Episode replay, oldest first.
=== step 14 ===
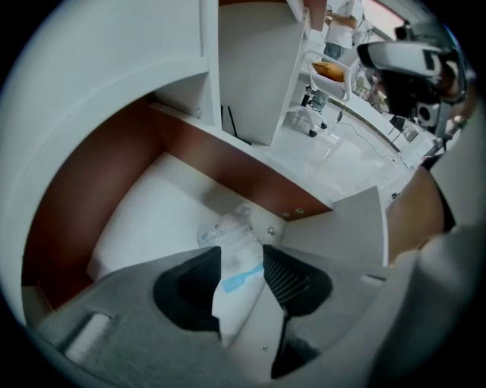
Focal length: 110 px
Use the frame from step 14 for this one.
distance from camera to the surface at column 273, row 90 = 41.2 cm
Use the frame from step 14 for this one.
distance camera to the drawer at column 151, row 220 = 13.9 cm
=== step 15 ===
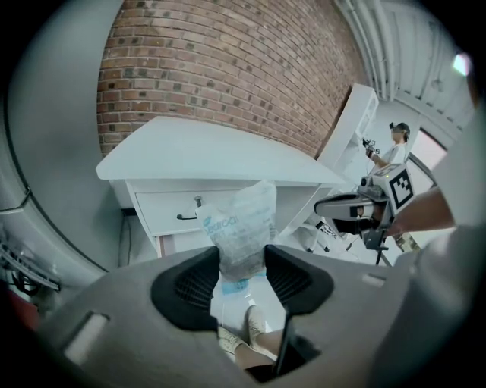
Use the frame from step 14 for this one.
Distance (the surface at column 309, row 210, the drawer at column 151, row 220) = 22.4 cm
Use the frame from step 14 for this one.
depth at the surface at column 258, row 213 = 18.7 cm
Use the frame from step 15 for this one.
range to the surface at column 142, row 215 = 24.3 cm
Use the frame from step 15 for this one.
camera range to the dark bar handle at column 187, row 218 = 31.4 cm
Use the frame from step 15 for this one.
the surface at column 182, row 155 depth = 21.4 cm
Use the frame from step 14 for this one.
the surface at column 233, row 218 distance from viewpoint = 16.5 cm
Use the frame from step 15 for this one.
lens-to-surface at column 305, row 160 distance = 68.9 cm
